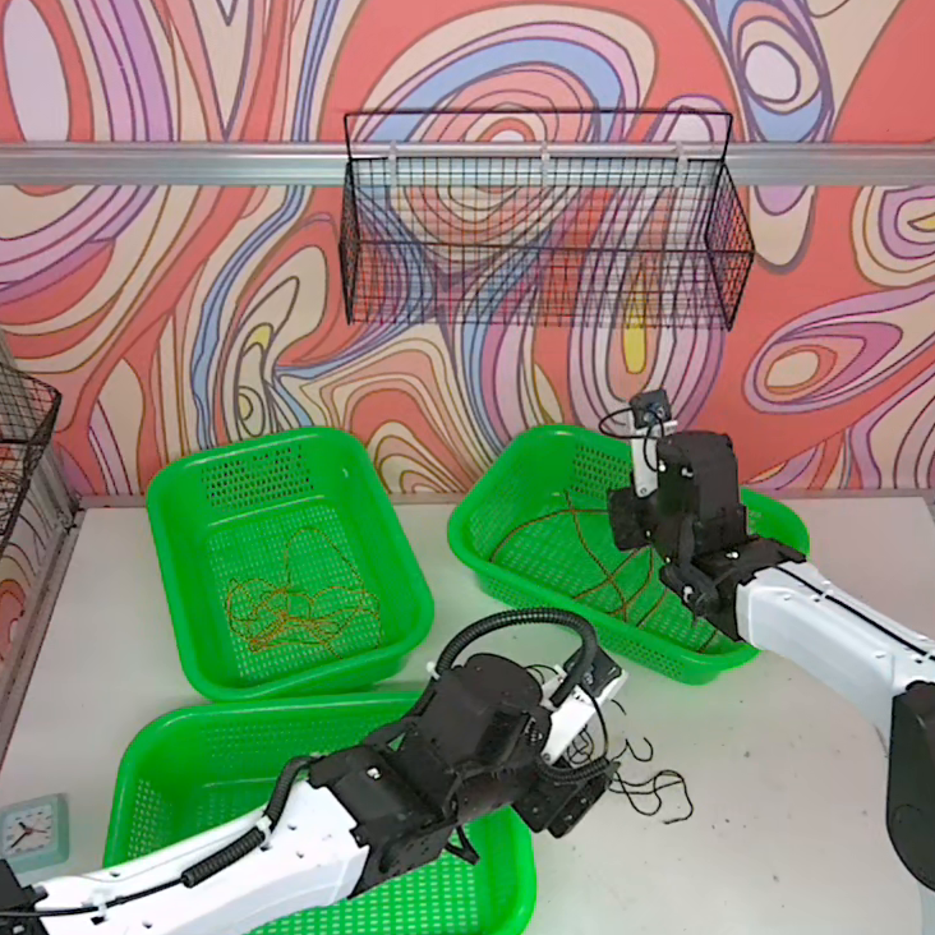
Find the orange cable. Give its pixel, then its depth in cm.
(319, 597), 111.7 cm
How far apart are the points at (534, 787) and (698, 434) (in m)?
0.320
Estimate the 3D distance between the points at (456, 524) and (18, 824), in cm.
55.4
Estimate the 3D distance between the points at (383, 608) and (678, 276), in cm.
50.8
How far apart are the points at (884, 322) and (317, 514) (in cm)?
73.1
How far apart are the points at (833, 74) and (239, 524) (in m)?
0.822
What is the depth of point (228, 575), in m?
1.146
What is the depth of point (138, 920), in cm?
46.0
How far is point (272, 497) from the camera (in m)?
1.207
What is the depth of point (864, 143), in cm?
94.0
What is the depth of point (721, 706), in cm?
103.7
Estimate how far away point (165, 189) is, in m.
0.969
